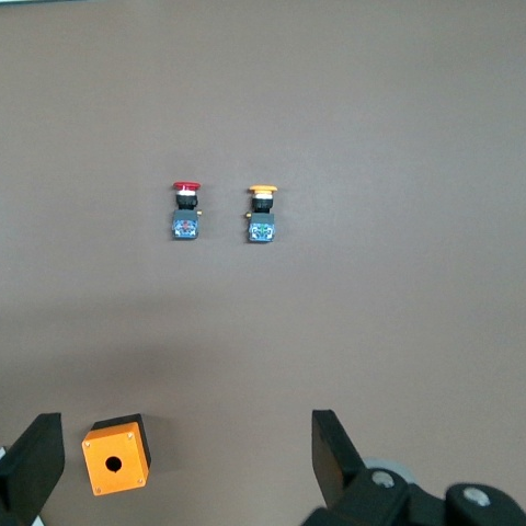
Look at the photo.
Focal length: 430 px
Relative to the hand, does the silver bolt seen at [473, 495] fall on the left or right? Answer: right
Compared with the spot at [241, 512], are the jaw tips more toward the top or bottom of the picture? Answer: top
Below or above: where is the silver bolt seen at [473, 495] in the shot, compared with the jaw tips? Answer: below
